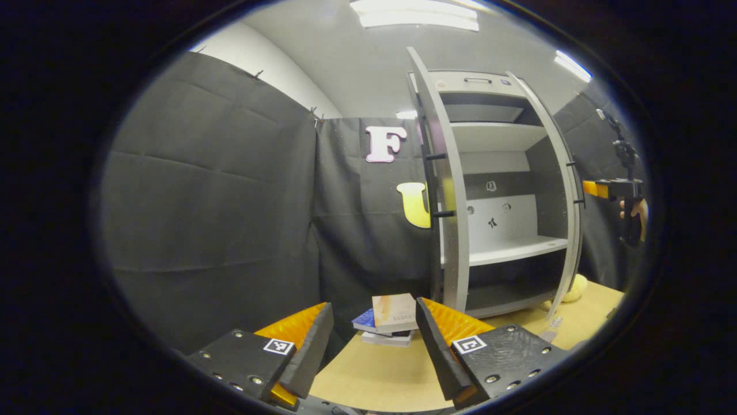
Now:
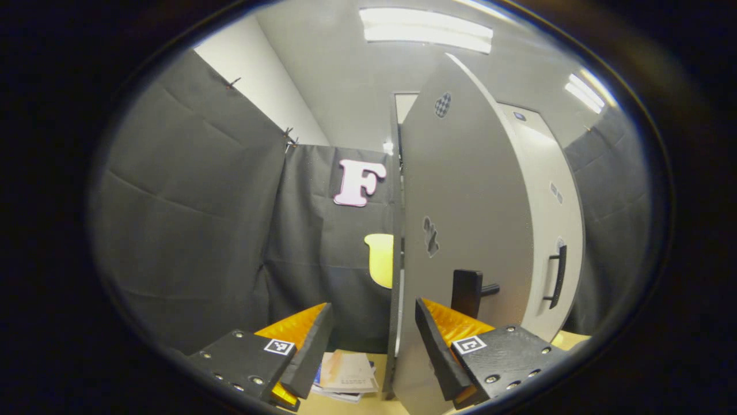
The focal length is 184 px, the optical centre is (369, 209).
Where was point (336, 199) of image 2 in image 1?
[368, 158]
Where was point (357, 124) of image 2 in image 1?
[369, 98]
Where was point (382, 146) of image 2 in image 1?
[396, 114]
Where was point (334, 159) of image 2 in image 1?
[360, 127]
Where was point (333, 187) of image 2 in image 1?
[363, 149]
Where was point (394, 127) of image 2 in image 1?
[413, 95]
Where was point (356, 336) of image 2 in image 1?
[398, 277]
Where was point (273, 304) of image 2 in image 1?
[322, 257]
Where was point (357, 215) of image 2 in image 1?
[387, 169]
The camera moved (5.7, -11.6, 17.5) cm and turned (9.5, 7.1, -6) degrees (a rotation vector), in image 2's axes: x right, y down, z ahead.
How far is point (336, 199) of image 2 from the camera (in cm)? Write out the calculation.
Match in image 1: (368, 158)
Lens distortion: too large to triangulate
Depth ≈ 96.3 cm
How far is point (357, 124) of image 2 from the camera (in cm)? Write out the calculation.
Match in image 1: (369, 98)
Lens distortion: too large to triangulate
Depth ≈ 273.6 cm
